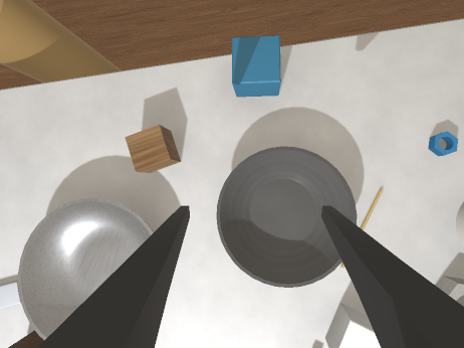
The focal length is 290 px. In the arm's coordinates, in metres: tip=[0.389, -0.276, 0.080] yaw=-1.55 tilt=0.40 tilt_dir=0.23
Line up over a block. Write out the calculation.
Block: at (256, 65)
Where the gripper would land: (259, 199)
Gap right in the image ≈ -0.002 m
Gap up in the image ≈ 0.116 m
Image right, in the arm's axes = (cos(yaw), sin(yaw)) = (cos(-1.55), sin(-1.55)) = (0.021, -1.000)
Image up, in the arm's axes = (-sin(yaw), cos(yaw)) = (1.000, 0.021)
Move = gap right * image right + gap up * image up = -0.002 * (0.021, -1.000) + 0.116 * (1.000, 0.021) = (0.116, 0.004) m
New position = tip + move = (0.389, -0.276) + (0.116, 0.004) = (0.505, -0.272) m
Length of the move = sqrt(0.116^2 + 0.004^2) = 0.116 m
Lined up before the move (within 0.02 m)? 0.116 >= 0.02, so no
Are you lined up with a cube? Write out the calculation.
Cube: at (153, 149)
Where the gripper would land: (259, 199)
Gap right in the image ≈ -0.095 m
Gap up in the image ≈ 0.046 m
Image right, in the arm's axes = (cos(yaw), sin(yaw)) = (cos(-1.55), sin(-1.55)) = (0.021, -1.000)
Image up, in the arm's axes = (-sin(yaw), cos(yaw)) = (1.000, 0.021)
Move = gap right * image right + gap up * image up = -0.095 * (0.021, -1.000) + 0.046 * (1.000, 0.021) = (0.044, 0.096) m
New position = tip + move = (0.389, -0.276) + (0.044, 0.096) = (0.433, -0.180) m
Length of the move = sqrt(0.044^2 + 0.096^2) = 0.106 m
Lined up (within 0.02 m)? 0.106 >= 0.02, so no
